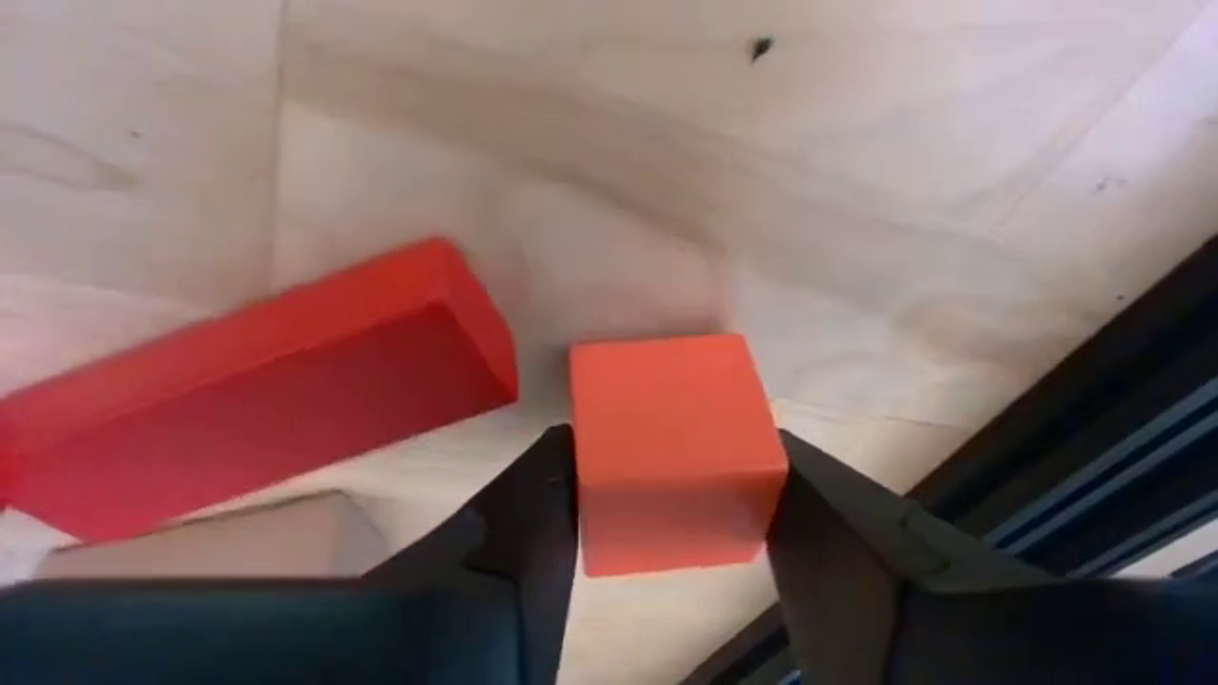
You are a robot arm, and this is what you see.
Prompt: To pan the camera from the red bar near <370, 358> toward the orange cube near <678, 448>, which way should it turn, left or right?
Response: right

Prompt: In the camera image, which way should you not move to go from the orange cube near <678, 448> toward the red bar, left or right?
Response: right

